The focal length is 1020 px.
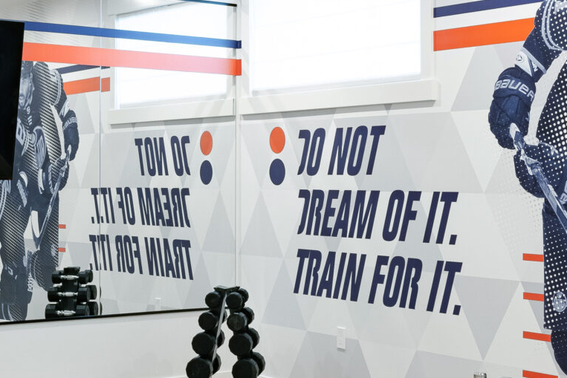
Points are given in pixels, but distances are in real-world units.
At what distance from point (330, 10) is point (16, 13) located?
1875mm

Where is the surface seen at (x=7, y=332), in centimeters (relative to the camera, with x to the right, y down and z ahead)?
(-162, 84, 581)

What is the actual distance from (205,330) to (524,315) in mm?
1748

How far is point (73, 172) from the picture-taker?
606cm

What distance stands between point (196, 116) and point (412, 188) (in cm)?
169

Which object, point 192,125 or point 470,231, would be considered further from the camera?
point 192,125

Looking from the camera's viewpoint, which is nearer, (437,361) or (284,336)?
(437,361)

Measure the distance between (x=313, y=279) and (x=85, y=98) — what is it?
1785 millimetres

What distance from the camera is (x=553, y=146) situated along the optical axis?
500cm

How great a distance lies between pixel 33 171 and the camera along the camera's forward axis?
19.4 ft

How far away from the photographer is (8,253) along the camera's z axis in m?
5.78

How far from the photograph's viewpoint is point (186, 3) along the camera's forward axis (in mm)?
6665

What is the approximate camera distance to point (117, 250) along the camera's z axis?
20.5 feet

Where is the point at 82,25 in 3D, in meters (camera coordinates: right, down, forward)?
(-1.23, -1.00, 6.15)

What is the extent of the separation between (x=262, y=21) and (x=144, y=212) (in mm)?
1504

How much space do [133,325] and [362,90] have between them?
80.1 inches

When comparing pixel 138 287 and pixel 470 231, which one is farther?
pixel 138 287

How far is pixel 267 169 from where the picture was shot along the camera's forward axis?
6601 mm

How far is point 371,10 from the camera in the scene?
600cm

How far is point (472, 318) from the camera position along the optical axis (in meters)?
5.32

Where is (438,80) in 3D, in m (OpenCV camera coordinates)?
(0.82, -0.58, 5.57)
